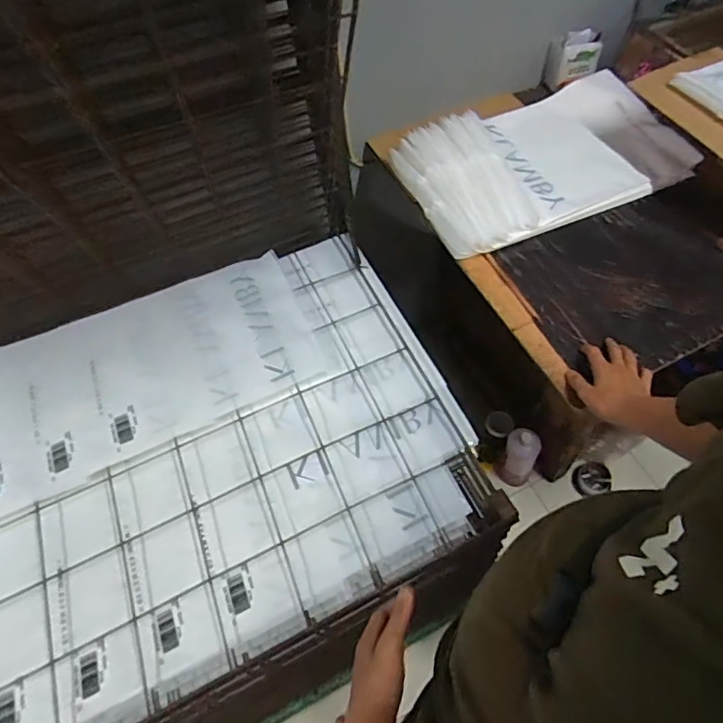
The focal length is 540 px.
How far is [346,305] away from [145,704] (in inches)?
24.48

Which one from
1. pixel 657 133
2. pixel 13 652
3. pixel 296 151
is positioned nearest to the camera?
pixel 13 652

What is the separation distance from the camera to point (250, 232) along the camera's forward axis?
39.28 inches

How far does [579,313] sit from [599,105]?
538 mm

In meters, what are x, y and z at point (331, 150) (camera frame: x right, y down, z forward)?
(-0.049, -0.364, 0.899)

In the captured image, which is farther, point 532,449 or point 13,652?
point 532,449

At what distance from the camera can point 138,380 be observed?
0.902 meters

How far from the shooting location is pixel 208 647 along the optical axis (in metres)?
0.738

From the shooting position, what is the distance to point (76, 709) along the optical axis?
708mm

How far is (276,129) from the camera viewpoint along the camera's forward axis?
83.8 cm

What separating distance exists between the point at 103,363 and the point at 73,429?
0.367 ft

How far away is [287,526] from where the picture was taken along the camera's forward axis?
0.784 m

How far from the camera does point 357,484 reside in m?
0.810

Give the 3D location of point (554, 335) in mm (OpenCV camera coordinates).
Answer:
(304, -43, 823)

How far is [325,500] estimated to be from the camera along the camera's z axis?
801mm

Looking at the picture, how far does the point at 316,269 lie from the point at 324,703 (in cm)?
94.7

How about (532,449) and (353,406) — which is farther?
(532,449)

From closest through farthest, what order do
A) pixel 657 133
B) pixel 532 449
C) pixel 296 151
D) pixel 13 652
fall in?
pixel 13 652, pixel 296 151, pixel 657 133, pixel 532 449

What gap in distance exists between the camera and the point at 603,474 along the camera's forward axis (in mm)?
1435

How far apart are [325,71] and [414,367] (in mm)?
472

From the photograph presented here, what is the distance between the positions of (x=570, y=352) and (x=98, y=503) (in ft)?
2.388

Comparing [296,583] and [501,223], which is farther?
[501,223]

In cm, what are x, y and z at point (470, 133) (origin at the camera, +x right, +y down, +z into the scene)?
(21.6, -44.8, 100.5)
